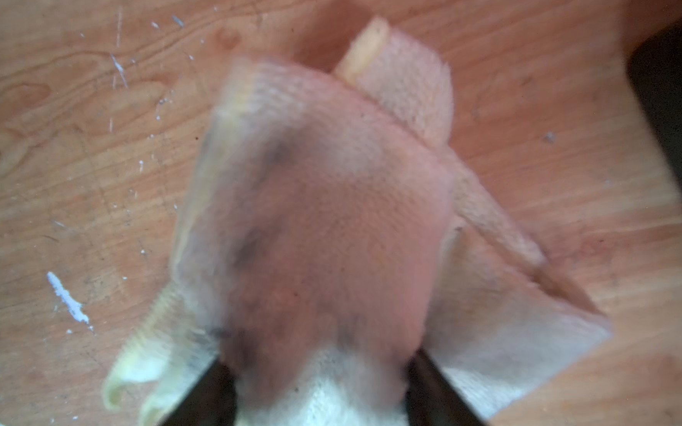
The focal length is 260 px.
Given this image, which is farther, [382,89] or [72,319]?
[72,319]

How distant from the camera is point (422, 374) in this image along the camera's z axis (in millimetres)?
74

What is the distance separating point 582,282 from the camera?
0.373 feet

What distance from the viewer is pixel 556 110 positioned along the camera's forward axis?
4.00 inches

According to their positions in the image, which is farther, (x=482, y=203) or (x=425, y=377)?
(x=482, y=203)

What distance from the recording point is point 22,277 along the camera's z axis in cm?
11.5

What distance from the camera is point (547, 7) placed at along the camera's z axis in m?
0.095

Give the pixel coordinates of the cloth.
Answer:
(321, 200)

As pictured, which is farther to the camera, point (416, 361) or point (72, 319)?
point (72, 319)

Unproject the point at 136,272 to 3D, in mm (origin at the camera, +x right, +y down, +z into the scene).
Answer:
(-95, 26, 114)

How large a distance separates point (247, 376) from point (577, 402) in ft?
0.468

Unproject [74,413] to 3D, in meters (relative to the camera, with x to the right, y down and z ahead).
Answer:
(-0.140, 0.099, 0.129)

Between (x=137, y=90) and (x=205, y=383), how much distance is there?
0.351ft

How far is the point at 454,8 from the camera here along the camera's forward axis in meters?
0.095

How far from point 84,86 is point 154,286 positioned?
85mm

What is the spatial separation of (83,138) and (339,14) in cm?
11.8

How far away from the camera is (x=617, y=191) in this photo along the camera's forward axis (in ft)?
0.351

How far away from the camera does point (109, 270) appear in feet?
0.374
